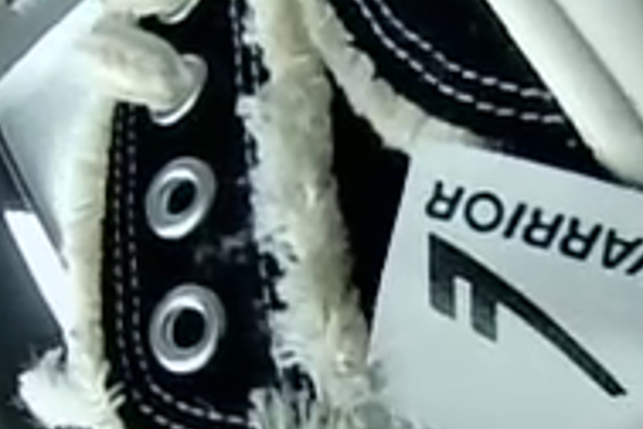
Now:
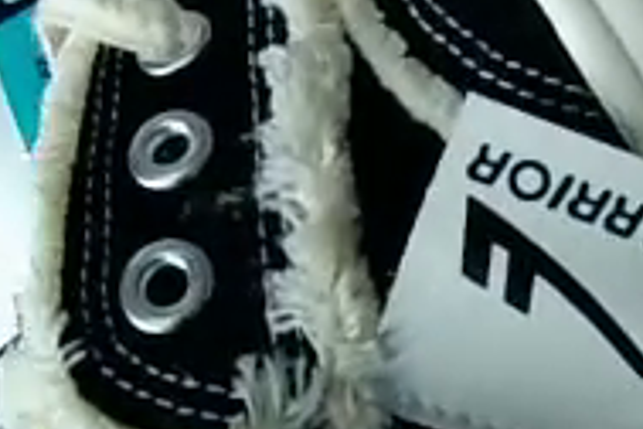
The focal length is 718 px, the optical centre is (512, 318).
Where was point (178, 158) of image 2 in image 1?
[188, 206]
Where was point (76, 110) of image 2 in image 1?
[101, 167]
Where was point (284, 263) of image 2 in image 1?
[281, 304]
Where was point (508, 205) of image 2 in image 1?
[466, 238]
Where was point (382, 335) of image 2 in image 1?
[371, 367]
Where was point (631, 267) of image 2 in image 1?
[590, 289]
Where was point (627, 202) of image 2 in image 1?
[581, 224]
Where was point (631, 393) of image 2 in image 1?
[602, 410]
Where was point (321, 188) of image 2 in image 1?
[307, 230]
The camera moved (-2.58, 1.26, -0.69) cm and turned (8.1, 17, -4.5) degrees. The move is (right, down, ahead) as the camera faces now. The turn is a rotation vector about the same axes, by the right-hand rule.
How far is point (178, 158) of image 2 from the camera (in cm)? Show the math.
Same point in image 1: (188, 206)
Lens distortion: too large to triangulate
Depth: about 8.2 cm
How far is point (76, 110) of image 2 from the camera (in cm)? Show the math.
Same point in image 1: (101, 167)
Lens distortion: too large to triangulate
Depth: about 8.2 cm
